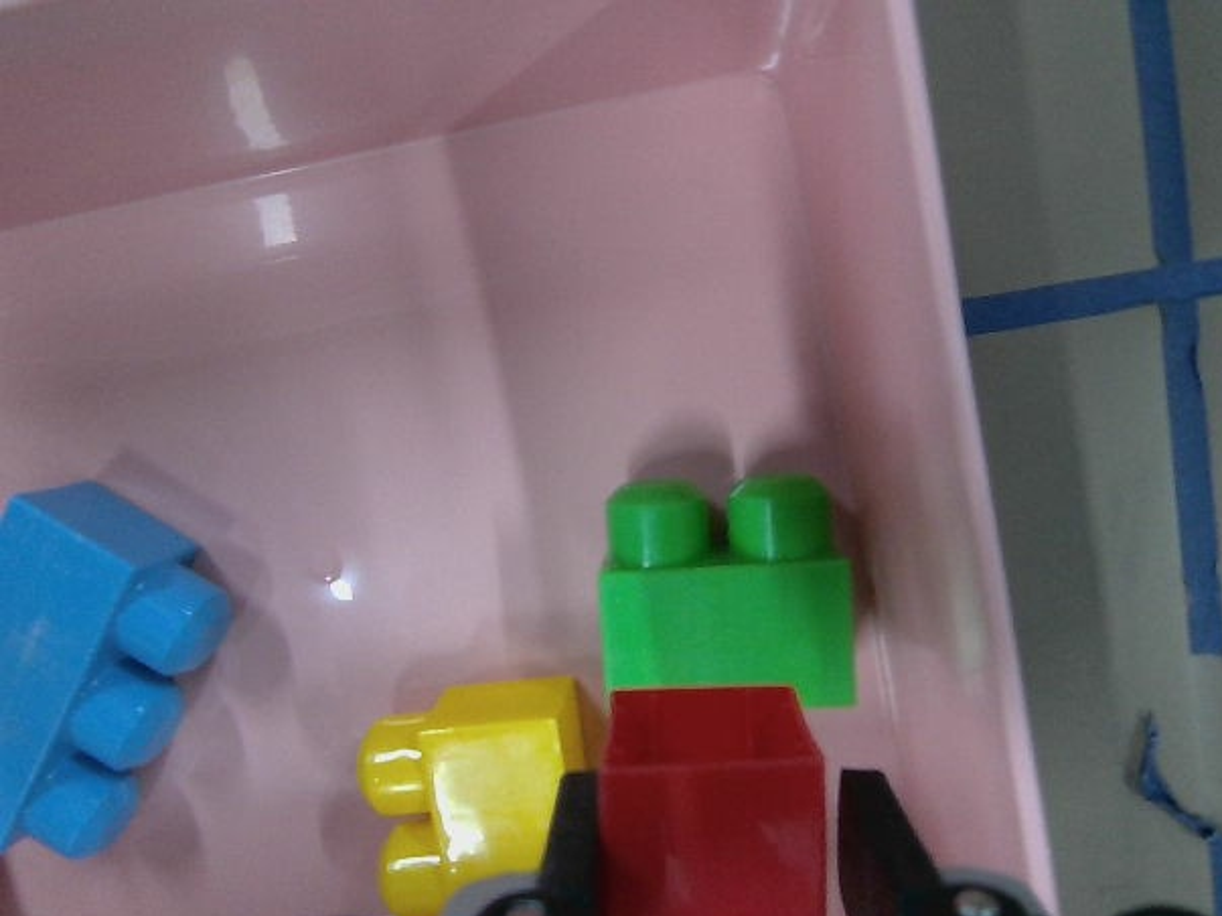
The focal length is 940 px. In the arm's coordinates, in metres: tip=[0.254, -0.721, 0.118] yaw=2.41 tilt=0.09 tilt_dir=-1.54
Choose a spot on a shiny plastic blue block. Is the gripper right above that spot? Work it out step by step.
Shiny plastic blue block: at (106, 608)
Where the gripper would land: (721, 825)
Error right in the image ≈ -0.159 m
Error up in the image ≈ 0.026 m
Image right, in the arm's axes = (cos(yaw), sin(yaw)) = (cos(2.41), sin(2.41)) = (-0.744, 0.668)
Image up, in the arm's axes = (-sin(yaw), cos(yaw)) = (-0.668, -0.744)
Move = error right × image right + error up × image up = -0.159 × (-0.744, 0.668) + 0.026 × (-0.668, -0.744) = (0.101, -0.126) m
Target = tip + move = (0.254, -0.721) + (0.101, -0.126) = (0.355, -0.847) m
Distance to move = √(0.101² + (-0.126)²) = 0.161 m
Lined up (within 0.02 m)? 0.161 ≥ 0.02, so no
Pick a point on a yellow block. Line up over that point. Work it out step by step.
Yellow block: at (475, 765)
Where the gripper would land: (721, 825)
Error right in the image ≈ -0.064 m
Error up in the image ≈ -0.017 m (measured parallel to the ground, though from here the point appears above the landing spot)
Image right, in the arm's axes = (cos(yaw), sin(yaw)) = (cos(2.41), sin(2.41)) = (-0.744, 0.668)
Image up, in the arm's axes = (-sin(yaw), cos(yaw)) = (-0.668, -0.744)
Move = error right × image right + error up × image up = -0.064 × (-0.744, 0.668) + (-0.017) × (-0.668, -0.744) = (0.059, -0.030) m
Target = tip + move = (0.254, -0.721) + (0.059, -0.030) = (0.313, -0.751) m
Distance to move = √(0.059² + (-0.030)²) = 0.066 m
Lined up before moving (within 0.02 m)? 0.066 ≥ 0.02, so no
